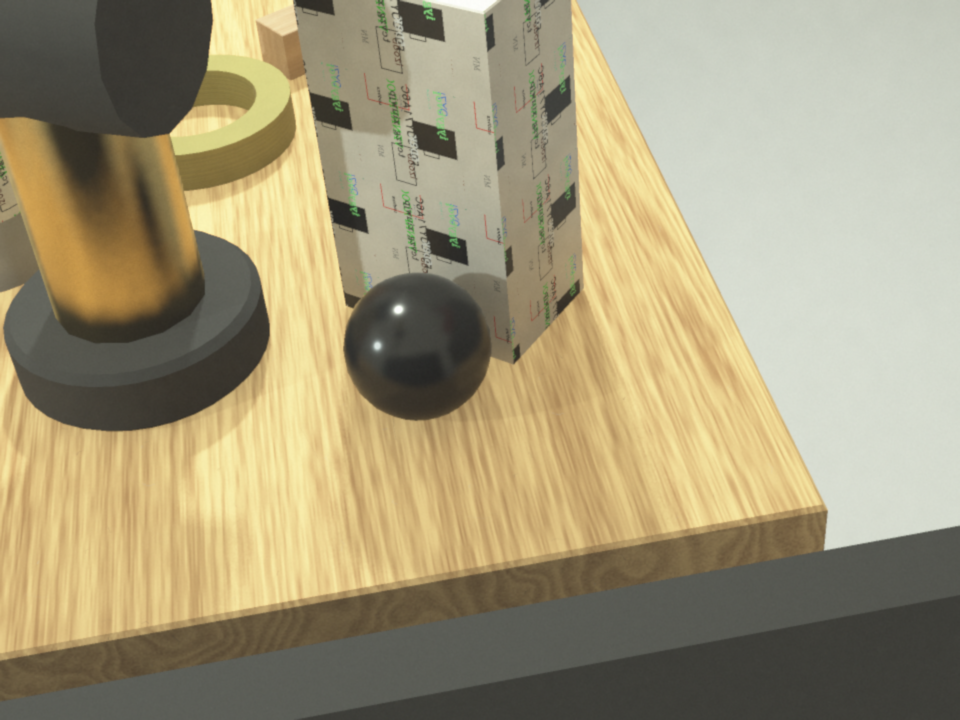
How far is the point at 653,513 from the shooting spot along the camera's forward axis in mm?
629

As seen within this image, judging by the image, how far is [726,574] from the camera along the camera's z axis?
13.63 inches

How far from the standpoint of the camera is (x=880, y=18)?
8.500ft

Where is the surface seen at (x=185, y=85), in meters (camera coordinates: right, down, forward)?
(-0.125, -0.117, 0.637)

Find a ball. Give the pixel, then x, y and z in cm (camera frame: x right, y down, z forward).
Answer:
[417,346], at (-2.7, -0.6, 64.1)

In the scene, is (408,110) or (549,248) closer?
(408,110)

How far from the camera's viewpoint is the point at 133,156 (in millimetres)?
641

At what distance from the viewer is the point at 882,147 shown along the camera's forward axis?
228.0 centimetres

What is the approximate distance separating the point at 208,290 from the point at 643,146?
0.898ft

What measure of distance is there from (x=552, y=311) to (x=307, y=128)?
0.245 m

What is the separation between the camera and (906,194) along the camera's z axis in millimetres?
2180

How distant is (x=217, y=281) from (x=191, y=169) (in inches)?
5.67

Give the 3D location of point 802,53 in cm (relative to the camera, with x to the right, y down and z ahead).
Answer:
(54.3, -51.6, 251.9)

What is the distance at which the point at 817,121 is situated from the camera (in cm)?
235.2

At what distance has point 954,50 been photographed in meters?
2.487

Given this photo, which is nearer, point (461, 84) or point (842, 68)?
point (461, 84)

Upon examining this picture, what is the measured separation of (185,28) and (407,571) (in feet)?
0.807

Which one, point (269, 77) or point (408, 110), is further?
point (269, 77)
